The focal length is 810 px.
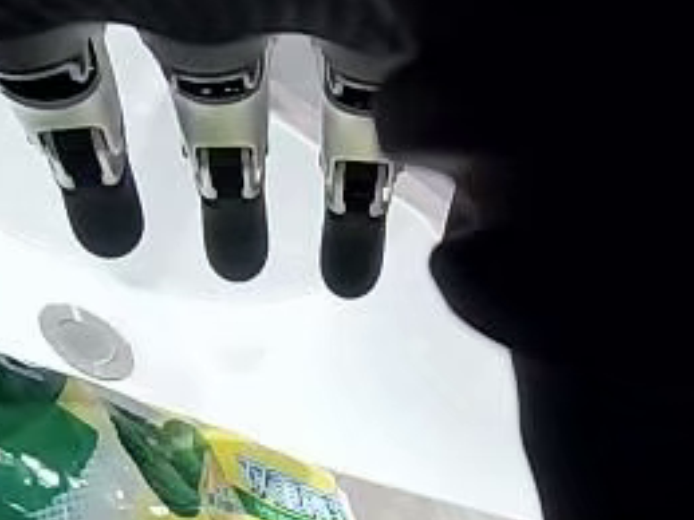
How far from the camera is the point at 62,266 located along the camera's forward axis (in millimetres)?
452

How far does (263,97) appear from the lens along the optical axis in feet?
0.432

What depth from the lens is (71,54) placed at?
10.0 centimetres

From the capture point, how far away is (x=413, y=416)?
0.510 metres

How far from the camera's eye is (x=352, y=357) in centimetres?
55.5

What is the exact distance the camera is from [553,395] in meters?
0.058

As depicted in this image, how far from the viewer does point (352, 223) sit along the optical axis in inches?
6.56

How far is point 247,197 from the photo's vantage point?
0.156 metres

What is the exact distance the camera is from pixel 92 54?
0.351ft
